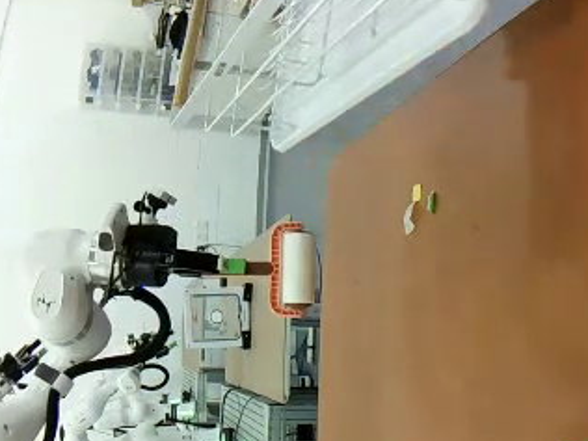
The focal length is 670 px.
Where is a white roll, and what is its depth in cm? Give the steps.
Position in the image: (298, 259)
Edge pixels: (299, 233), (299, 304)
Size in the image = 304 - 233 = 71 px
Physical size: about 10.0 cm
Depth = focal length * physical size / size in the image = 670 * 10.0 / 71 = 94.4 cm
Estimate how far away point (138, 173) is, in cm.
331.3
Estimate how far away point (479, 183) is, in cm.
78.3
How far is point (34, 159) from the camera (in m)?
3.080
